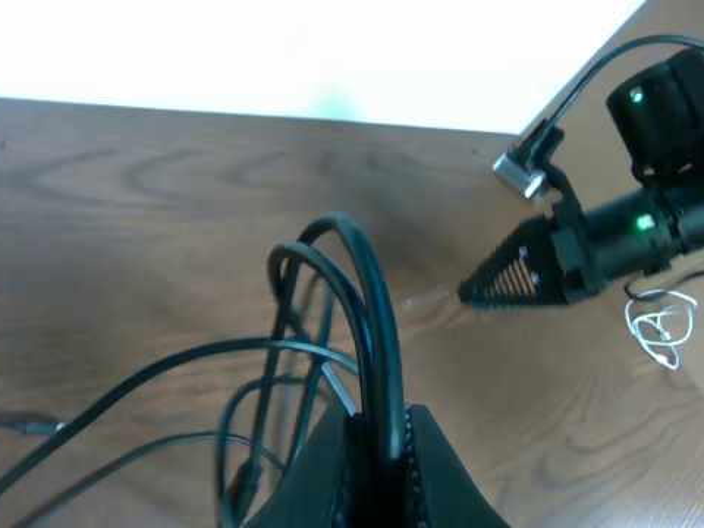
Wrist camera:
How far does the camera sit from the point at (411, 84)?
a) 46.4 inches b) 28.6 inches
b

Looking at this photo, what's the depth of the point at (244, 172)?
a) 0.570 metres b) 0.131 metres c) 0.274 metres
a

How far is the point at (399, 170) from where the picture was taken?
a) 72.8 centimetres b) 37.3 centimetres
a

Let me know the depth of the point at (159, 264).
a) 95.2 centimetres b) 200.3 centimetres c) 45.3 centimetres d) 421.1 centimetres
c

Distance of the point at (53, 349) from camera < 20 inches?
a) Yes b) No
a

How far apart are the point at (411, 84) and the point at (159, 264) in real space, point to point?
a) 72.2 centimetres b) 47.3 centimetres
b

